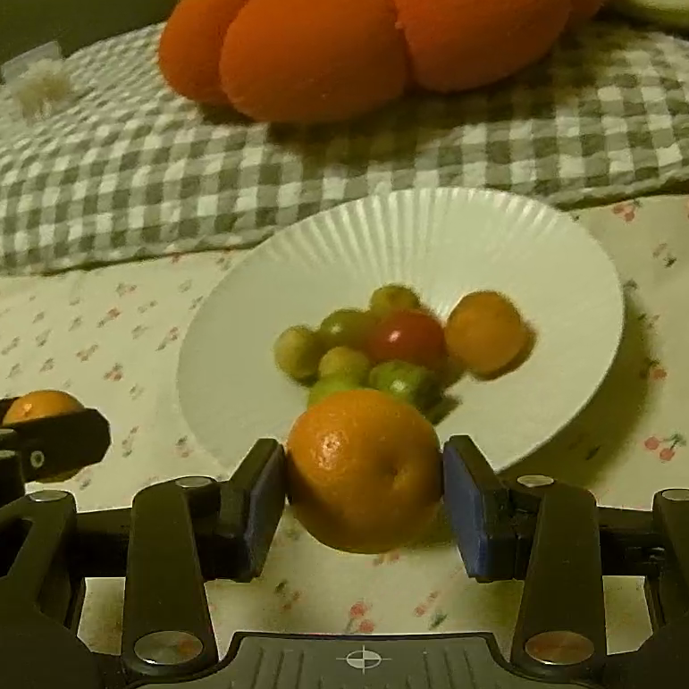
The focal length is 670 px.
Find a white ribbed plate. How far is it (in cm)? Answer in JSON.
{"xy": [441, 241], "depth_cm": 36.7}
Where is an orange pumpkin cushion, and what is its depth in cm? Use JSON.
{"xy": [322, 27], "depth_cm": 39.2}
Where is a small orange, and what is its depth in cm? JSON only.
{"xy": [362, 455], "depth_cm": 13.0}
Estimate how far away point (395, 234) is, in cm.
37.9
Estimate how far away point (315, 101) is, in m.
0.411
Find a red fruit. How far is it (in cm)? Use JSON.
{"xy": [411, 334], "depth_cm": 30.6}
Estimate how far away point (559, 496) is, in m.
0.093
